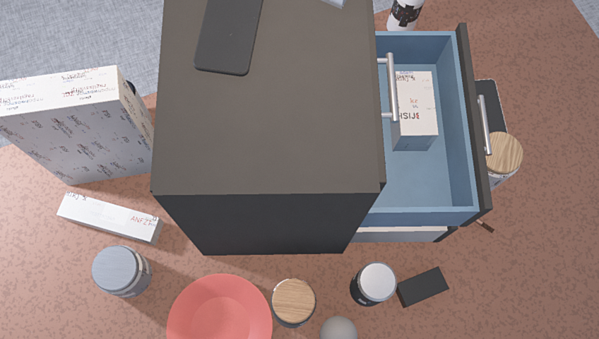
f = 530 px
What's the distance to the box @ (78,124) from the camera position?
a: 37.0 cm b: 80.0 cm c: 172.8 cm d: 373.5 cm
b
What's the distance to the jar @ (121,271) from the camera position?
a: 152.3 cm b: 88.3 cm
b
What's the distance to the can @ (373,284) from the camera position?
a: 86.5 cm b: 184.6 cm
a
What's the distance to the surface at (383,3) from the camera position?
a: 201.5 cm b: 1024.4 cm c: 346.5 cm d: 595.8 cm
a
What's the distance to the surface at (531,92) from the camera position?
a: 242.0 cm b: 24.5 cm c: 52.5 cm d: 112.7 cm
d
